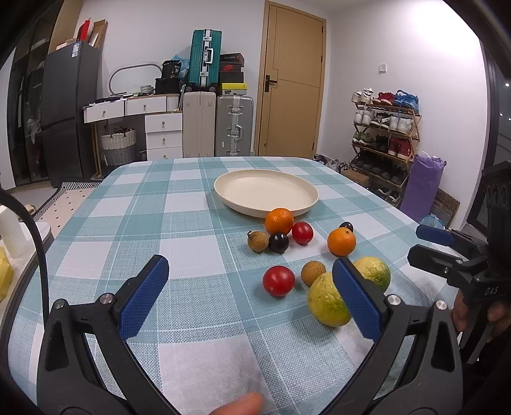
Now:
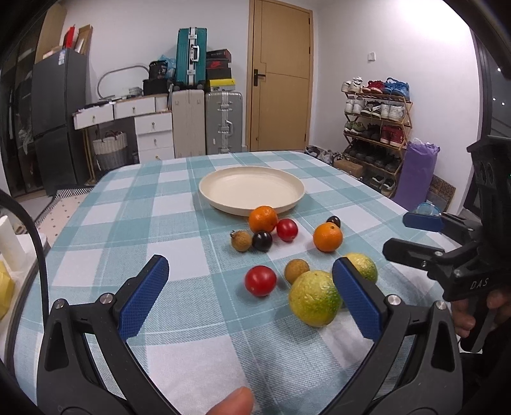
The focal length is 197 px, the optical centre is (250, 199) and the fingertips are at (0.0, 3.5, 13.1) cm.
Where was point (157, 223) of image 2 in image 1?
[170, 220]
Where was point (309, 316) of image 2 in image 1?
[329, 315]
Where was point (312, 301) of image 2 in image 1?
[332, 301]
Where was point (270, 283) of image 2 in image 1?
[288, 283]
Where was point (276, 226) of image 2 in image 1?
[291, 228]
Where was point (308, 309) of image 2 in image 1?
[329, 309]
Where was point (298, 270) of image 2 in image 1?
[315, 271]
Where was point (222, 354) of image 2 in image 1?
[237, 353]
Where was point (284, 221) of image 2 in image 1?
[299, 224]
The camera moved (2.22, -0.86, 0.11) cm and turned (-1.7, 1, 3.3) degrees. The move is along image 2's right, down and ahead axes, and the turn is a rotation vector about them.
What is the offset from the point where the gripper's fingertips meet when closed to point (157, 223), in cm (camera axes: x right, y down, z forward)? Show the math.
In image 1: (170, 220)
Lens distortion: too large to triangulate
Depth by eye: about 33.3 cm
Right of the camera: about -17.1 cm
Down from the camera: about 4.5 cm
From the fingertips = (right, down, depth) - fingertips = (-17.1, 4.5, 33.3) - (0.0, 3.5, 13.1) = (-17.1, 1.0, 20.2) cm
Between the fingers? no
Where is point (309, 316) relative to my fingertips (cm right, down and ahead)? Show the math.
In image 1: (329, 315)
Lens distortion: too large to triangulate
Depth by eye: about 15.4 cm
Right of the camera: about 5.5 cm
Down from the camera: about 10.9 cm
From the fingertips = (right, down, depth) - fingertips = (5.5, 10.9, 15.4) - (0.0, 3.5, 13.1) = (5.5, 7.4, 2.3) cm
Between the fingers? no
